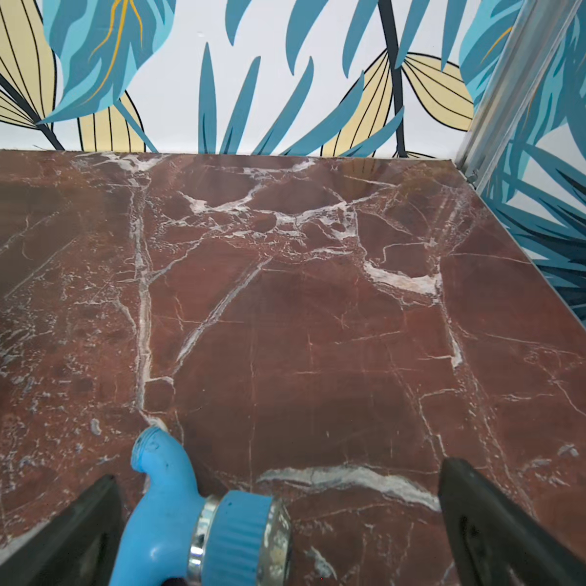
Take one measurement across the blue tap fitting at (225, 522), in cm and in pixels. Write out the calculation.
Physical size ≈ 6.8 cm
Endpoints: (136, 507), (290, 533)
Apparent size = √((290 − 136)² + (533 − 507)²) = 156 px
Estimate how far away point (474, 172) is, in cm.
43.5
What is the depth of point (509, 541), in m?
0.067
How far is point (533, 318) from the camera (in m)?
0.256
